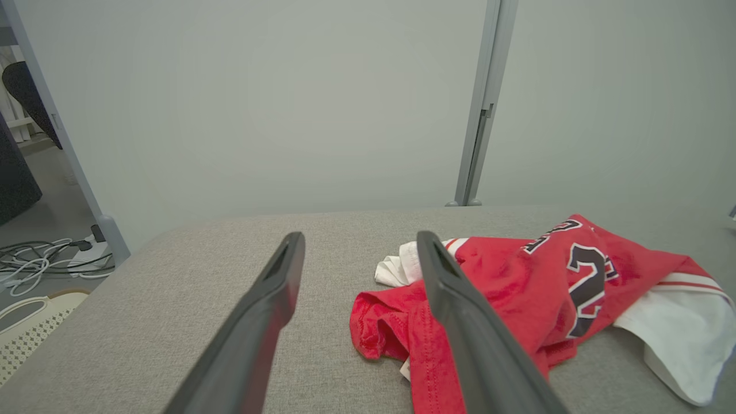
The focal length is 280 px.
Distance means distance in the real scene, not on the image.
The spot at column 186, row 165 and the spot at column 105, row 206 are 26.8 centimetres apart.
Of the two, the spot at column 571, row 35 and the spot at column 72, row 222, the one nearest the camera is the spot at column 571, row 35.
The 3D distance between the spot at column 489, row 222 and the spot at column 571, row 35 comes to 55.1 centimetres.
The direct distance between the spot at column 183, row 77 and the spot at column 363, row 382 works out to 70.5 centimetres.
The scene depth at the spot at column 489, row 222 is 43.9 centimetres.
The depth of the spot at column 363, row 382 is 21.7 centimetres.
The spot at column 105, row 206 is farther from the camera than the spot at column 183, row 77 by 12.7 centimetres.
